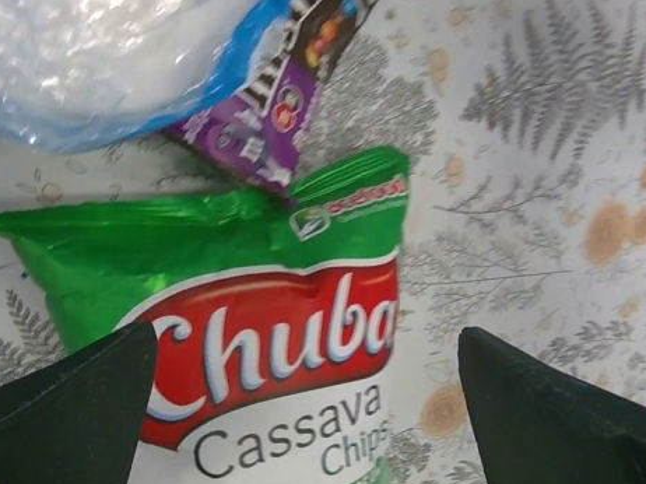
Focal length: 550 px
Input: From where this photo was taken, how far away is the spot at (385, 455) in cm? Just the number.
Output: 25.0
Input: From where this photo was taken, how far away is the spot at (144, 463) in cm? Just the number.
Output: 19.8
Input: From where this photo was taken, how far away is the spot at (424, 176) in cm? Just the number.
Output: 31.2
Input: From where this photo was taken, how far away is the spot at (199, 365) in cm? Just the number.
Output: 19.2
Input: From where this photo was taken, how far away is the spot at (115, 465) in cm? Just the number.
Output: 11.6
